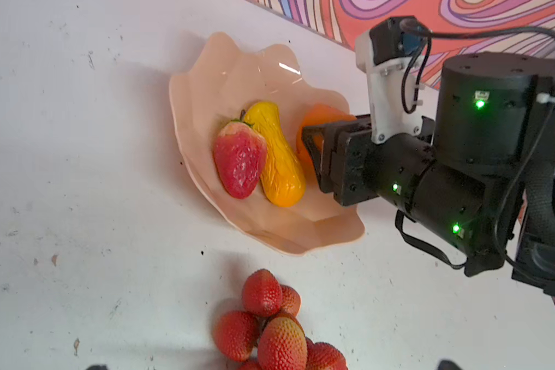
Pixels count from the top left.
At a 4 inches opening, is the strawberry-shaped fruit near (x=238, y=151) narrow enough for the gripper fingers?
yes
vertically in the picture, does the fruit bowl near (x=231, y=79) go down or up to reach the strawberry-shaped fruit near (x=238, y=151)?
down
Work out the camera-relative left/right, up/down and forward/back move that takes the yellow gourd near (x=282, y=177) to the spot where the strawberry-shaped fruit near (x=238, y=151) is. Measure in inches. Roughly is fine. Use signs: + is right and down and forward.
-2, -1, -1
